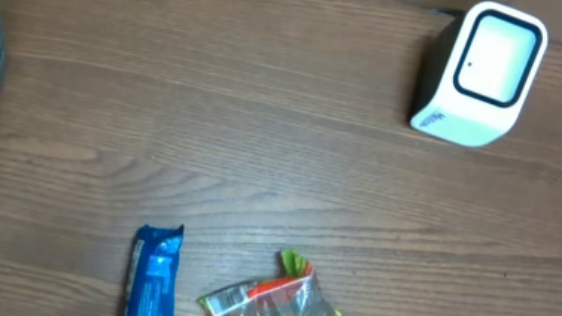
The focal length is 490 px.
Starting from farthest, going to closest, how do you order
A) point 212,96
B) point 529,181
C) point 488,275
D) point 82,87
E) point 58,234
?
point 529,181 → point 488,275 → point 212,96 → point 82,87 → point 58,234

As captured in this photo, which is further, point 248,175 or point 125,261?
point 248,175

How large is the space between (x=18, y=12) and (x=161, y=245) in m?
0.29

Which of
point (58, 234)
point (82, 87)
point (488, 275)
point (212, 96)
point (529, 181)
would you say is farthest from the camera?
point (529, 181)

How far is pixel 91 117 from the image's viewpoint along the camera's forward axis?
1.546ft

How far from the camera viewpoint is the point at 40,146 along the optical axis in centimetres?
44.9

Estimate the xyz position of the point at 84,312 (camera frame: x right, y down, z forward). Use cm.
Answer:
(-18.5, 14.5, 42.6)

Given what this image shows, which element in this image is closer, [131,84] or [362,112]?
[131,84]

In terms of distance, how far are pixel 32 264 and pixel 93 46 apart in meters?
0.23

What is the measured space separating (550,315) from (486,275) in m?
0.09

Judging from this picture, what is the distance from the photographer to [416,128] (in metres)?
0.57

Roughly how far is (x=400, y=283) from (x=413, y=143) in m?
0.15

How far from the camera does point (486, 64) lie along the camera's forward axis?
1.718ft

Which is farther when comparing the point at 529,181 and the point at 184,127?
the point at 529,181

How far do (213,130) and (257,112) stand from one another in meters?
0.05

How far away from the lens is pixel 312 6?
57.3cm

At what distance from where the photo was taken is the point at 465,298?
54.0cm

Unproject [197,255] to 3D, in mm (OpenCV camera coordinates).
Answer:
(-83, 97, 469)

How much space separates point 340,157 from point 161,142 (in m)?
0.19

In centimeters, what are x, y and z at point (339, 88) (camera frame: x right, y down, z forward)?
(6.1, -7.6, 55.7)

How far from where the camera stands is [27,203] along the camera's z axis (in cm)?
43.3

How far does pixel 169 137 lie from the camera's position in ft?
1.60

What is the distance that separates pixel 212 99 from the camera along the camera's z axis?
513mm
